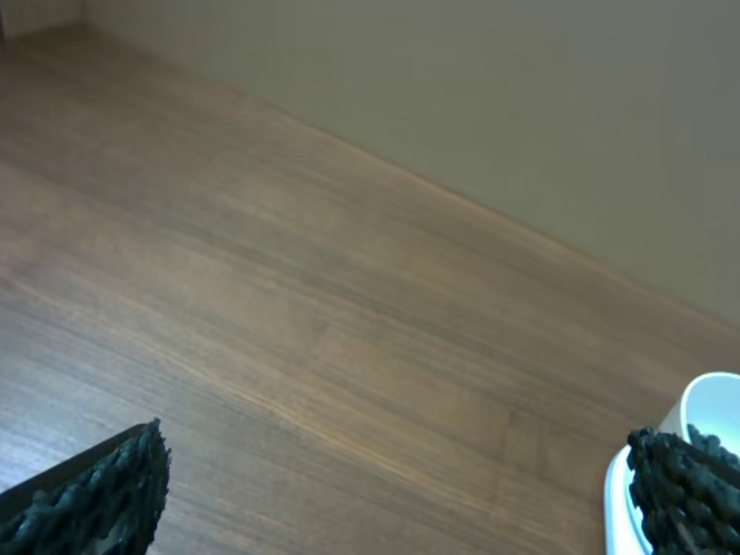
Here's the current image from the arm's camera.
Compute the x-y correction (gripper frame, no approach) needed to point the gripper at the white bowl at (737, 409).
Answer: Right by 244 millimeters and down by 180 millimeters.
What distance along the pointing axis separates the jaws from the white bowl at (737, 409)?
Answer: 222 millimeters.
